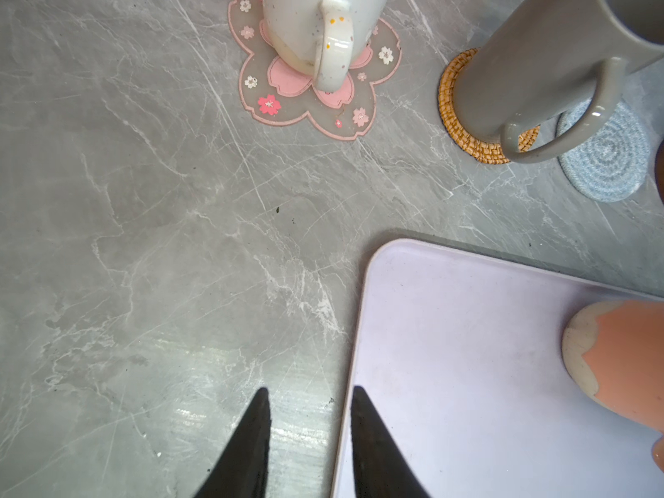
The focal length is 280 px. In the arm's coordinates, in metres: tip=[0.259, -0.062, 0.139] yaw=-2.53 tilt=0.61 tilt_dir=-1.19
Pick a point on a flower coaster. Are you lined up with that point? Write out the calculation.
Flower coaster: pixel (280, 97)
Going straight down, the gripper lands at: (281, 335)
Offset right in the image: about -0.003 m
Offset up in the image: about 0.185 m
Image right, in the arm's axes = (cos(yaw), sin(yaw)) = (cos(-2.53), sin(-2.53)) = (-0.819, -0.574)
Image up, in the arm's axes = (-sin(yaw), cos(yaw)) = (0.574, -0.819)
Move = offset right * image right + offset up * image up = -0.003 * (-0.819, -0.574) + 0.185 * (0.574, -0.819) = (0.109, -0.150) m
Goal = tip + move = (0.259, -0.062) + (0.109, -0.150) = (0.368, -0.212) m
Distance to move = sqrt(0.109^2 + (-0.150)^2) = 0.185 m
Lined up (within 0.02 m)? 0.185 >= 0.02, so no
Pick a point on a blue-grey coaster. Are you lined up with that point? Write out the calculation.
Blue-grey coaster: pixel (604, 167)
Going straight down, the gripper lands at: (281, 335)
Offset right in the image: about 0.318 m
Offset up in the image: about 0.145 m
Image right, in the arm's axes = (cos(yaw), sin(yaw)) = (cos(-2.53), sin(-2.53)) = (-0.819, -0.574)
Image up, in the arm's axes = (-sin(yaw), cos(yaw)) = (0.574, -0.819)
Move = offset right * image right + offset up * image up = 0.318 * (-0.819, -0.574) + 0.145 * (0.574, -0.819) = (-0.177, -0.301) m
Goal = tip + move = (0.259, -0.062) + (-0.177, -0.301) = (0.082, -0.363) m
Distance to move = sqrt((-0.177)^2 + (-0.301)^2) = 0.349 m
Lined up (within 0.02 m)? 0.349 >= 0.02, so no
